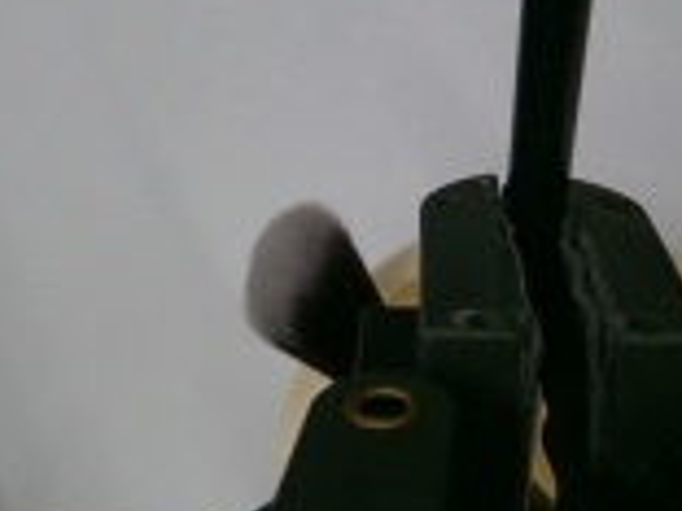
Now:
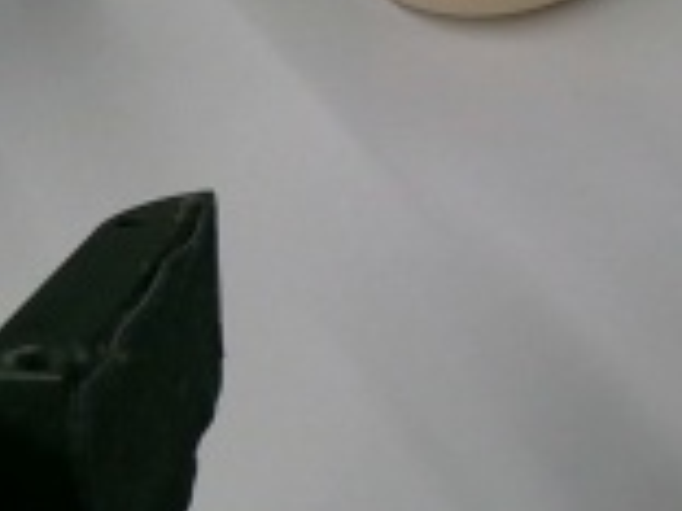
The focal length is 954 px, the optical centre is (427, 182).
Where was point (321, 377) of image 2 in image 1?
out of view
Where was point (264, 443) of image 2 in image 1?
out of view
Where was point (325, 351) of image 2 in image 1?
out of view
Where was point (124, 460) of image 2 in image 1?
on the gripper
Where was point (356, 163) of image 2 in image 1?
out of view
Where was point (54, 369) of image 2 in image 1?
on the gripper
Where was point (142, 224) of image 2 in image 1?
on the gripper
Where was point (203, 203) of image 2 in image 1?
on the gripper
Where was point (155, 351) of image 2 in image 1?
on the gripper
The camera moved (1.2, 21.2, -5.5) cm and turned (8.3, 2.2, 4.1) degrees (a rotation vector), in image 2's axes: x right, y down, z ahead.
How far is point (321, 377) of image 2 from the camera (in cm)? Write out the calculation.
Same point in image 1: out of view, so can't triangulate
Estimated depth: about 22.0 cm
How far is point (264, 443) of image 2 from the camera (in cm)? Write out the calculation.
Same point in image 1: out of view, so can't triangulate
Estimated depth: about 21.3 cm
